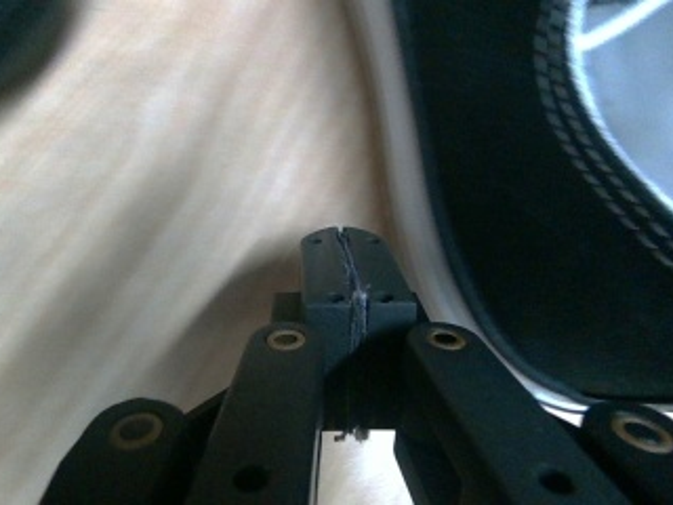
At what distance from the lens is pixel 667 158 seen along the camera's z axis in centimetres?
11.7

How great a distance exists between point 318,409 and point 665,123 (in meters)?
0.114

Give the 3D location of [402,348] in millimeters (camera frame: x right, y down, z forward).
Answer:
(11, 16, 77)

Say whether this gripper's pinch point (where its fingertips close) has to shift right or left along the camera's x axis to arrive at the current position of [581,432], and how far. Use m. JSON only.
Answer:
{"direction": "right", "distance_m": 0.032}

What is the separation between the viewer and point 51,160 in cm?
11.3

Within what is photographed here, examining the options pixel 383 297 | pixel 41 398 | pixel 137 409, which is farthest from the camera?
pixel 41 398

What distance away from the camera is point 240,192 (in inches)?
4.70

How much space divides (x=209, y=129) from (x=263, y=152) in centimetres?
1.6

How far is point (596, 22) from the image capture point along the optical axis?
117 millimetres

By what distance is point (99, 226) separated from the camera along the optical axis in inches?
4.47

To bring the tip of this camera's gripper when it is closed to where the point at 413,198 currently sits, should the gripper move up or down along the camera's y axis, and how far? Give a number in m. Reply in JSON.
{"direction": "up", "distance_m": 0.020}

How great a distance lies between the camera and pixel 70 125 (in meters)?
0.115

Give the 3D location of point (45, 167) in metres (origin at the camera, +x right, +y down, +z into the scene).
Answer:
(-0.076, -0.022, 0.113)

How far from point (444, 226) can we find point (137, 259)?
0.249ft

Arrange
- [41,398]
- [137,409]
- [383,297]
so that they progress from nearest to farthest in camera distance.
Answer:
[137,409] < [383,297] < [41,398]

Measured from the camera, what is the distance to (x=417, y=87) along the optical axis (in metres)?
0.119

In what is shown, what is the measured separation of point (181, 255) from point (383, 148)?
6.1cm

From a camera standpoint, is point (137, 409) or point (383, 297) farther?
point (383, 297)

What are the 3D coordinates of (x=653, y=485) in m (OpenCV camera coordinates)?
(0.035, 0.026, 0.053)

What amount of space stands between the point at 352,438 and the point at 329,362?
45 mm

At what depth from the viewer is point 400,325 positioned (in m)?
0.080

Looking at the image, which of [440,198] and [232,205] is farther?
[232,205]

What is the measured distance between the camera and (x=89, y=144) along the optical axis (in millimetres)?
115

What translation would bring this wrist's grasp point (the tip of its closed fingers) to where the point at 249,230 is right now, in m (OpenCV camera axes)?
(-0.023, -0.013, 0.005)

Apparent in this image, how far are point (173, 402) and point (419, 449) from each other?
2.60 inches

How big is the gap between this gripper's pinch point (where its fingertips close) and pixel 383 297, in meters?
0.034

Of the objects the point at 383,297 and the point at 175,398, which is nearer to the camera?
the point at 383,297
